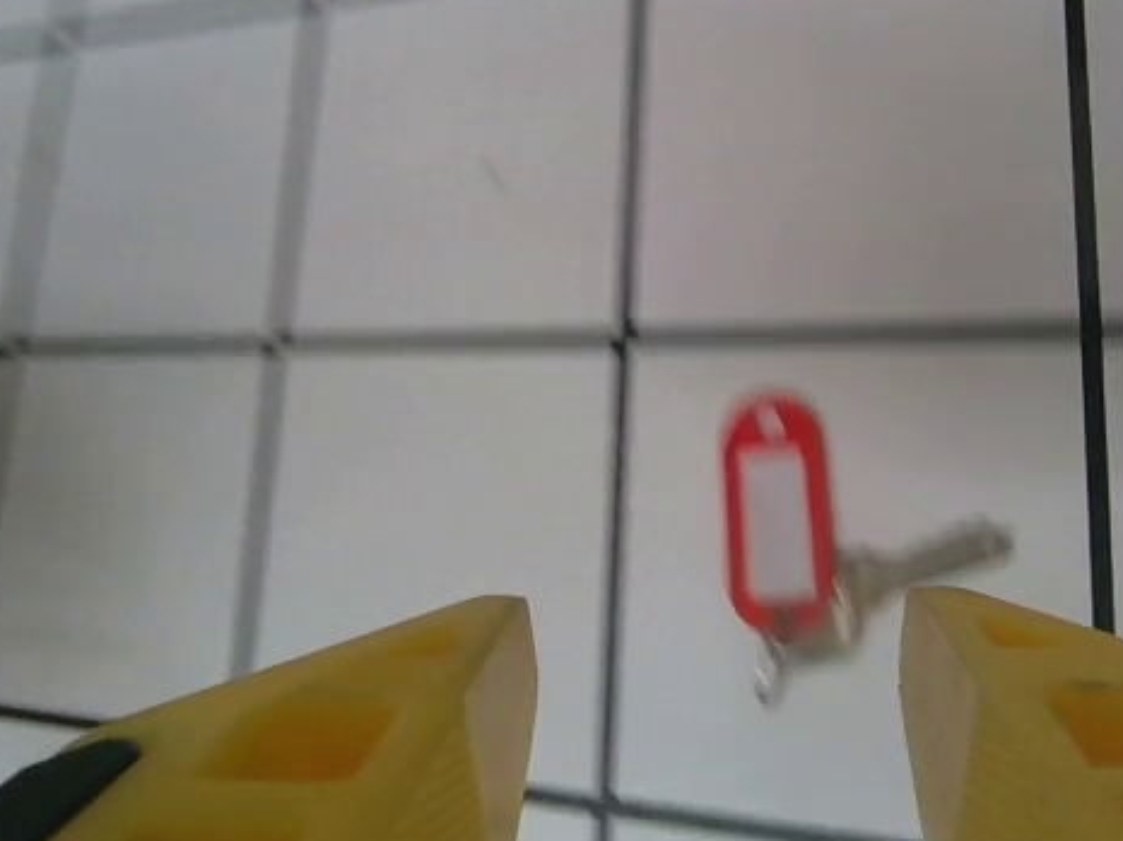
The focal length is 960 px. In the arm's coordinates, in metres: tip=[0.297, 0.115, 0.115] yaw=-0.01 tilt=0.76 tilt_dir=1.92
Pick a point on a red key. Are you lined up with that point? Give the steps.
Red key: at (779, 536)
Where the gripper would land, going straight down: (884, 578)
Error right in the image ≈ -0.021 m
Error up in the image ≈ 0.009 m
Image right, in the arm's axes = (cos(yaw), sin(yaw)) = (cos(-0.01), sin(-0.01)) = (1.000, -0.010)
Image up, in the arm's axes = (-sin(yaw), cos(yaw)) = (0.010, 1.000)
Move = error right × image right + error up × image up = -0.021 × (1.000, -0.010) + 0.009 × (0.010, 1.000) = (-0.021, 0.009) m
Target = tip + move = (0.297, 0.115) + (-0.021, 0.009) = (0.276, 0.124) m
Distance to move = √((-0.021)² + 0.009²) = 0.023 m
Lined up (within 0.02 m)? 0.023 ≥ 0.02, so no
